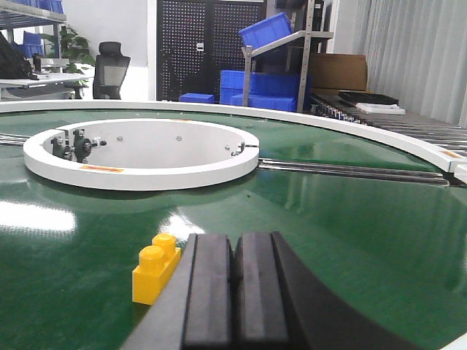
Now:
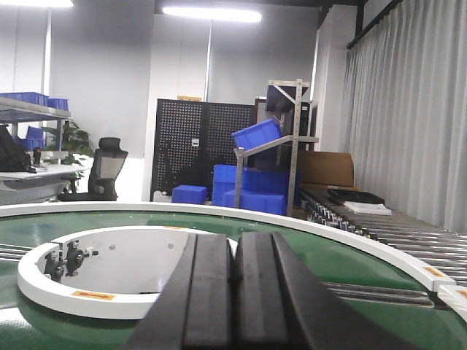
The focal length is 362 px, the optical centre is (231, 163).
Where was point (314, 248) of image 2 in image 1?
[326, 139]
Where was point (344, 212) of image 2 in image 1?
[355, 112]
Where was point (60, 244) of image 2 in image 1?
[66, 131]
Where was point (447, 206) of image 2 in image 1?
[464, 104]
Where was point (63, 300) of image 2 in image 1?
[70, 173]
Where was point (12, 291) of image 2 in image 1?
[20, 170]
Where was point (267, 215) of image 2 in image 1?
[277, 112]
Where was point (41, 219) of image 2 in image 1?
[46, 115]
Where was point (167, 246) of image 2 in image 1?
[175, 139]
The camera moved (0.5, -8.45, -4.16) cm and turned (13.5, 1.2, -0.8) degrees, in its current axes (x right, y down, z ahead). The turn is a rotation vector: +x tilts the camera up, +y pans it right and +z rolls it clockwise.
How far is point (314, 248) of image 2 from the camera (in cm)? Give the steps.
Match in image 1: (326, 139)
Lens distortion: small
Corrected for the turn = (326, 139) rotated by (-13.5, -1.2, 0.8) degrees = (319, 226)
Parallax in y = 226 - 248 = -22 px
Pixels from centre = 226 - 163 = 63 px
Depth = (focal length * move down - pixels from centre * move ahead) / parallax = (362 * (-8.45) - 63 * (-4.16)) / (-22) = (-3058.9 - (-262.08)) / (-22) = -2796.82 / (-22) = 127.1 cm
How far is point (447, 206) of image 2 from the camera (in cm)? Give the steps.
Match in image 1: (464, 104)
Lens distortion: small
Corrected for the turn = (464, 104) rotated by (-13.5, -1.2, 0.8) degrees = (452, 193)
Parallax in y = 193 - 206 = -13 px
Pixels from centre = 193 - 163 = 30 px
Depth = (focal length * move down - pixels from centre * move ahead) / parallax = (362 * (-8.45) - 30 * (-4.16)) / (-13) = (-3058.9 - (-124.8)) / (-13) = -2934.1 / (-13) = 225.7 cm
